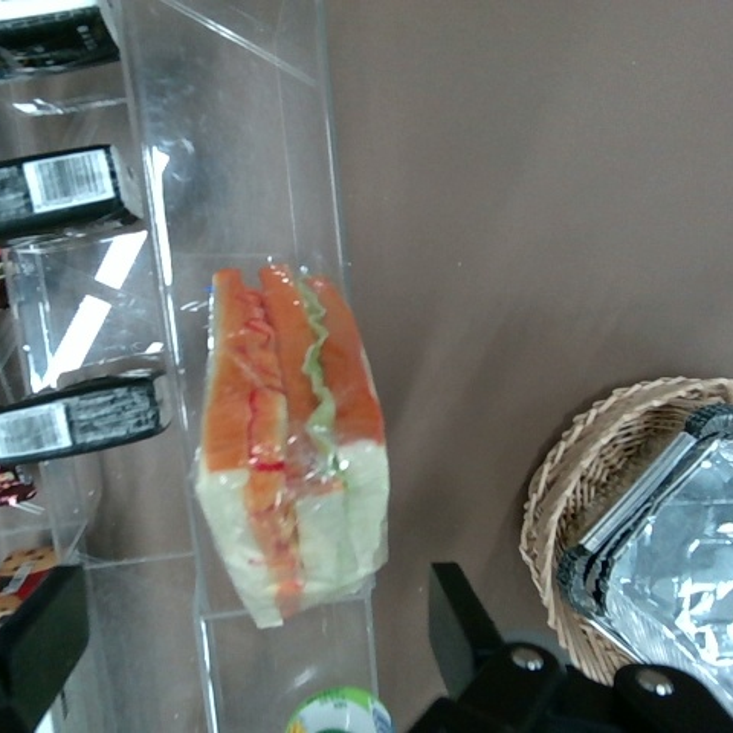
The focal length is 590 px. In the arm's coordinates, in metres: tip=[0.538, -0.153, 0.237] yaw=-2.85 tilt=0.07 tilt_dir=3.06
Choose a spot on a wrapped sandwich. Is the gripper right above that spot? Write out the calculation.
Wrapped sandwich: at (289, 445)
Where the gripper would land: (263, 549)
Offset right in the picture ≈ 0.008 m
Offset up in the picture ≈ 0.034 m
Picture right, in the arm's axes = (cos(yaw), sin(yaw)) = (cos(-2.85), sin(-2.85)) = (-0.958, -0.287)
Picture up, in the arm's axes = (-sin(yaw), cos(yaw)) = (0.287, -0.958)
Move = offset right × picture right + offset up × picture up = 0.008 × (-0.958, -0.287) + 0.034 × (0.287, -0.958) = (0.002, -0.035) m
Goal = tip + move = (0.538, -0.153) + (0.002, -0.035) = (0.540, -0.188) m
Distance to move = √(0.002² + (-0.035)²) = 0.035 m
Lined up (within 0.02 m)? 0.035 ≥ 0.02, so no
